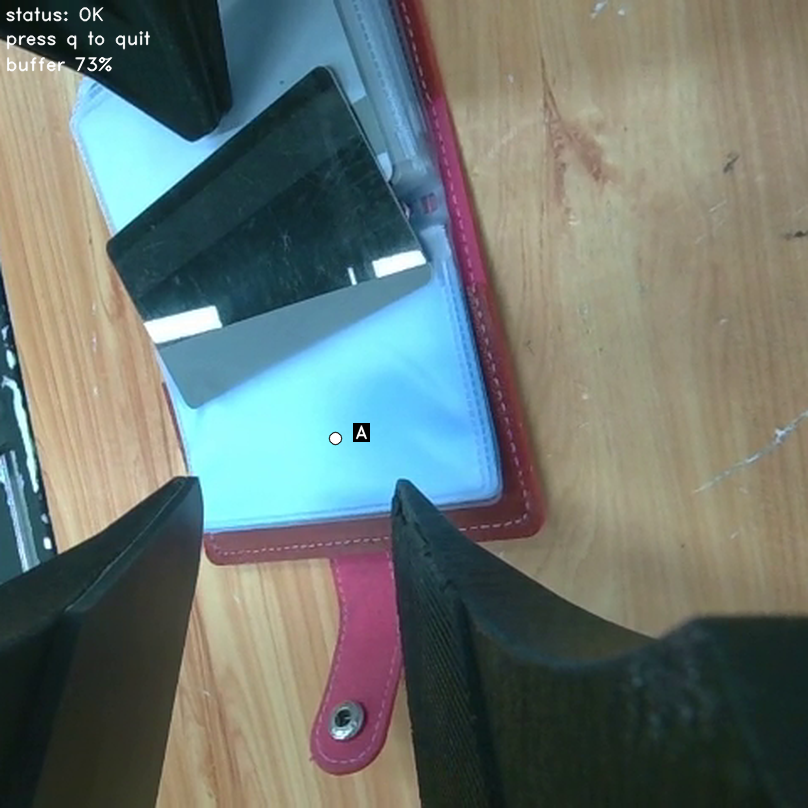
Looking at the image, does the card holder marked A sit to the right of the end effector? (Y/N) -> Y.
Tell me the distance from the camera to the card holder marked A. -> 179 millimeters.
